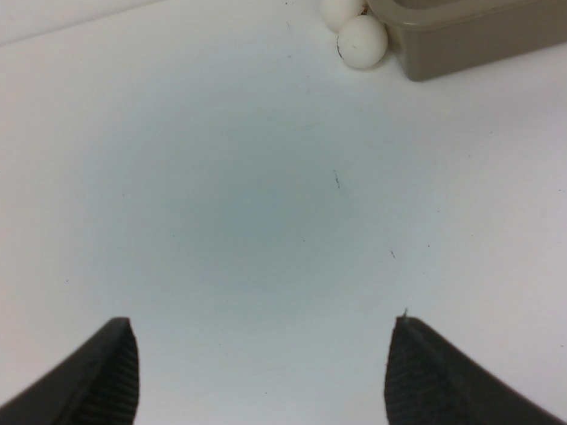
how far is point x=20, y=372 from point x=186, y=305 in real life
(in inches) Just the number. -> 4.6
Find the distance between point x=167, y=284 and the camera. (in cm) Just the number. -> 37.2
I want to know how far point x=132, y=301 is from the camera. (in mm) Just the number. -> 368
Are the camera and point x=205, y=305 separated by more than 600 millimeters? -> No
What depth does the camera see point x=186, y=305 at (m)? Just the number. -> 0.362
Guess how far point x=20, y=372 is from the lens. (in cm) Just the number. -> 35.0
